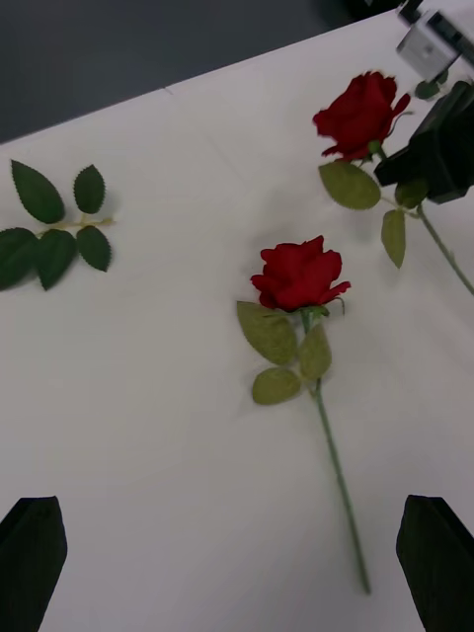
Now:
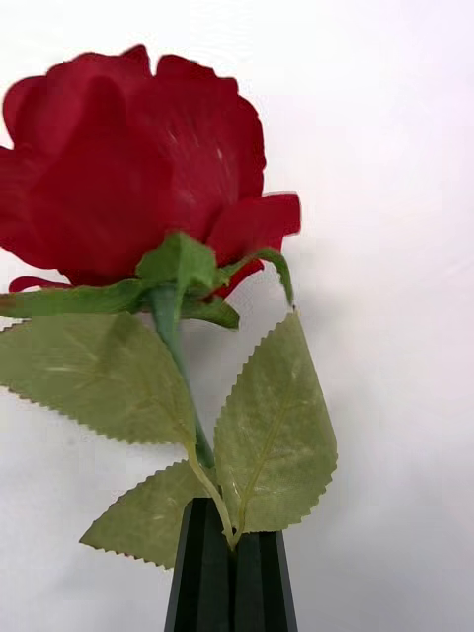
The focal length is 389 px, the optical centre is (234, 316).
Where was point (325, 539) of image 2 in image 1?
[360, 382]
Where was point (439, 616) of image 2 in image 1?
[401, 401]
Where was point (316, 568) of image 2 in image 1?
[359, 392]
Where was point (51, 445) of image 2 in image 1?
[262, 363]
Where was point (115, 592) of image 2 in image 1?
[297, 407]
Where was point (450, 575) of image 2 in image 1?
[403, 389]
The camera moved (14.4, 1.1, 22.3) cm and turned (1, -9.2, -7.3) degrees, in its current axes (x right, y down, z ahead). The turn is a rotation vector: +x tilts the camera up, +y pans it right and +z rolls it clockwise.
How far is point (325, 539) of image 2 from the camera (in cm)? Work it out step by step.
In image 1: (360, 382)
Lens distortion: small
With the camera's turn undone = (360, 382) rotated by (-1, 9.2, 7.3) degrees = (423, 414)
Parallax in y = 414 − 539 = -125 px
Pixels from centre = 414 − 316 = 98 px
Depth = (focal length × move down − pixels from centre × move ahead) / parallax = (389 × 1.1 − 98 × 22.3) / (-125) = (427.9 − 2185.4) / (-125) = -1757.5 / (-125) = 14.1 cm
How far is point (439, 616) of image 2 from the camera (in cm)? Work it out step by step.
In image 1: (401, 401)
Lens distortion: too large to triangulate
Depth by eye ≈ 13.7 cm
